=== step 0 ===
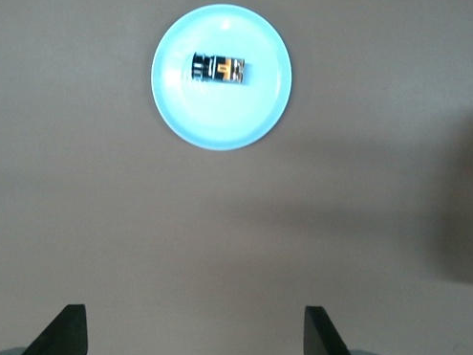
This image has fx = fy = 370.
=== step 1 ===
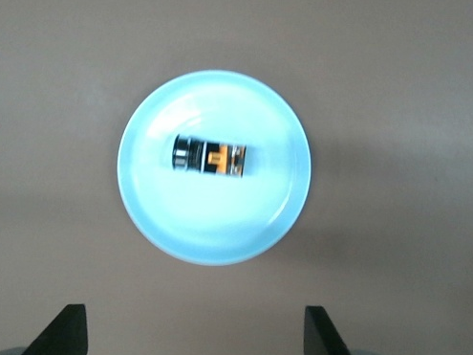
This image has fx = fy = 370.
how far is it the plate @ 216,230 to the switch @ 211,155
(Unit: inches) 3.3 inches
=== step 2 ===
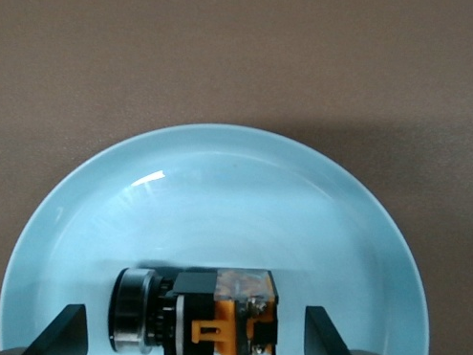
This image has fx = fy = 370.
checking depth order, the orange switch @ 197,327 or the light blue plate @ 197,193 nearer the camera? The orange switch
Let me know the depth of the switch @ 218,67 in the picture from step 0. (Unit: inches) 18.5 inches
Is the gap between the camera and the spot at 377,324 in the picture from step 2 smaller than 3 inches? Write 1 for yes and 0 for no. 0
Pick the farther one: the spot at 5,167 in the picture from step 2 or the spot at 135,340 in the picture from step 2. The spot at 5,167 in the picture from step 2
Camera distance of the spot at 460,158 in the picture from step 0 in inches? 20.9 inches
